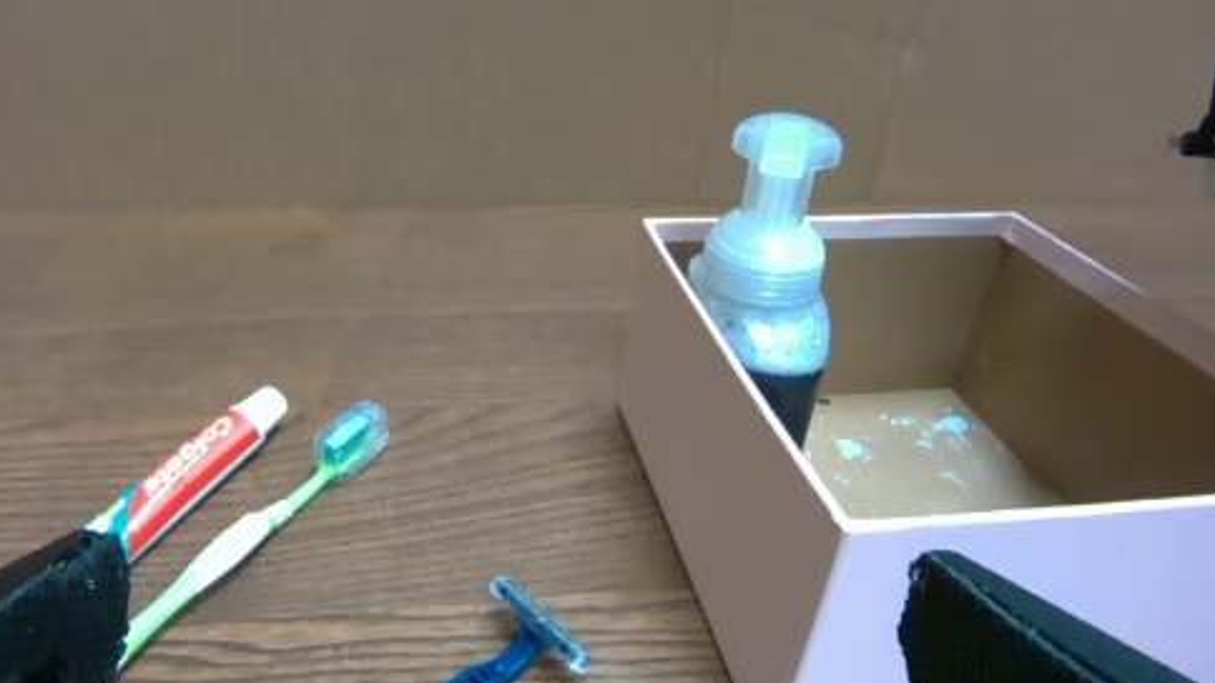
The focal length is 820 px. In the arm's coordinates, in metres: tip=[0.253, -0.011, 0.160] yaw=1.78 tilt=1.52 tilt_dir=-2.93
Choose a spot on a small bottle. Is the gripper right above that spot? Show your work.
Small bottle: at (756, 267)
Spot straight below the gripper: below the image
Offset right in the image ≈ 0.084 m
Offset up in the image ≈ 0.180 m
Image right, in the arm's axes = (cos(yaw), sin(yaw)) = (cos(1.78), sin(1.78)) = (-0.208, 0.978)
Image up, in the arm's axes = (-sin(yaw), cos(yaw)) = (-0.978, -0.208)
Move = offset right · image right + offset up · image up = 0.084 · (-0.208, 0.978) + 0.180 · (-0.978, -0.208) = (-0.194, 0.045) m
Goal = tip + move = (0.253, -0.011) + (-0.194, 0.045) = (0.059, 0.034) m
Distance to move = √((-0.194)² + 0.045²) = 0.199 m
Lined up (within 0.02 m)? 0.199 ≥ 0.02, so no
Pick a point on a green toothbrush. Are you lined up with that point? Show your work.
Green toothbrush: at (350, 440)
Spot straight below the gripper: below the image
Offset right in the image ≈ -0.063 m
Offset up in the image ≈ 0.209 m
Image right, in the arm's axes = (cos(yaw), sin(yaw)) = (cos(1.78), sin(1.78)) = (-0.208, 0.978)
Image up, in the arm's axes = (-sin(yaw), cos(yaw)) = (-0.978, -0.208)
Move = offset right · image right + offset up · image up = -0.063 · (-0.208, 0.978) + 0.209 · (-0.978, -0.208) = (-0.191, -0.105) m
Goal = tip + move = (0.253, -0.011) + (-0.191, -0.105) = (0.062, -0.116) m
Distance to move = √((-0.191)² + (-0.105)²) = 0.218 m
Lined up (within 0.02 m)? 0.218 ≥ 0.02, so no
